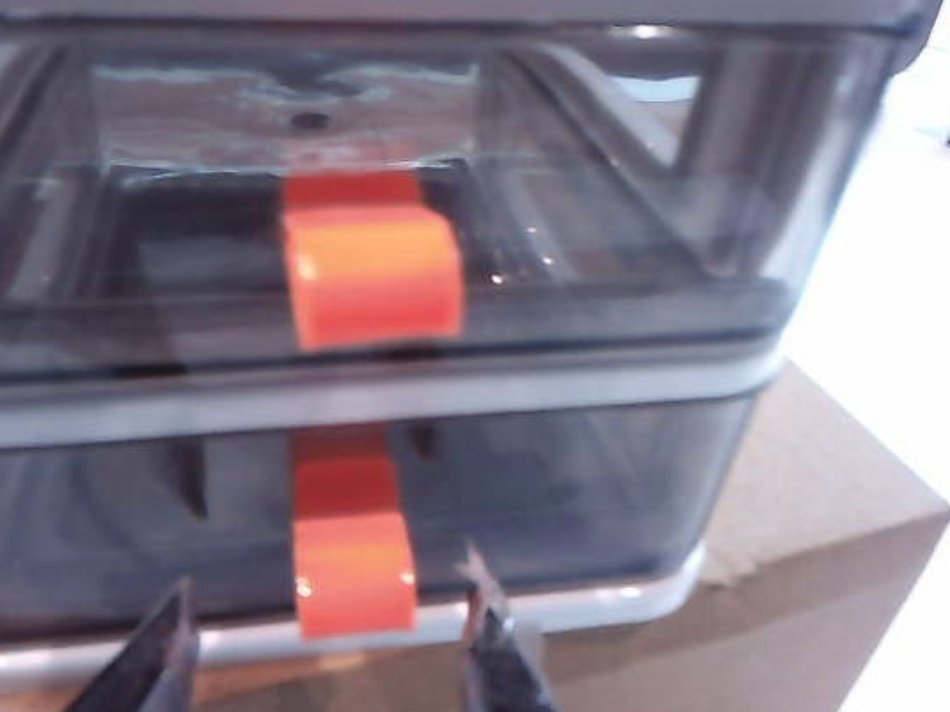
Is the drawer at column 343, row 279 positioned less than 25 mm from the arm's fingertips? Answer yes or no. No
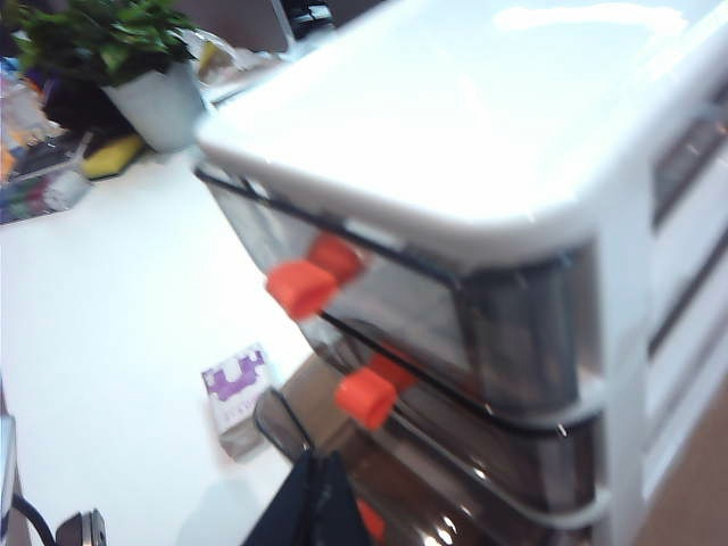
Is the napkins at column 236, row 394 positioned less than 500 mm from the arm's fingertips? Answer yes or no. Yes
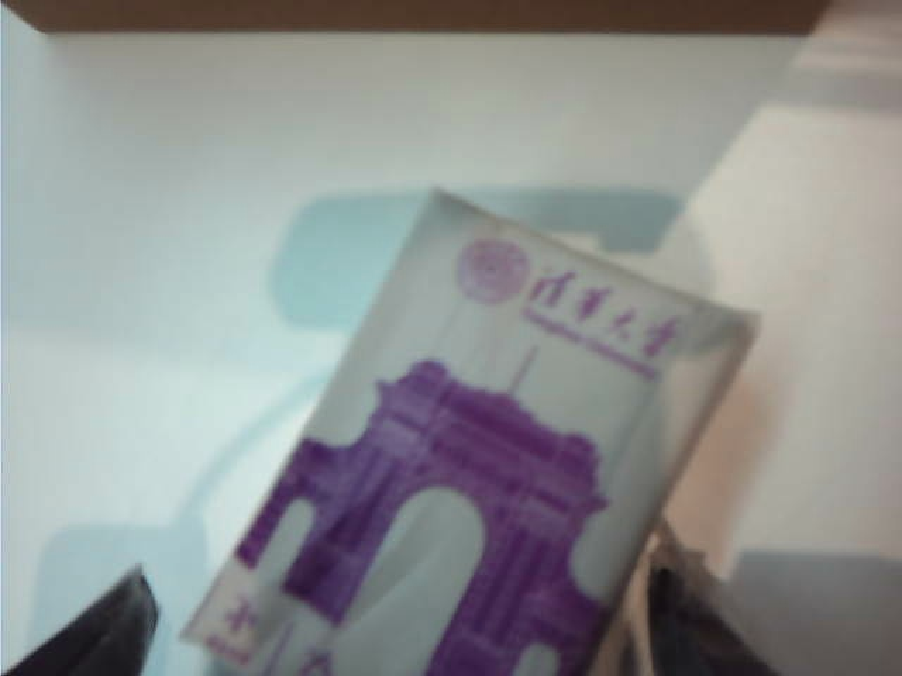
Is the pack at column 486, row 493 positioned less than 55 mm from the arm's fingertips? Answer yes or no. Yes
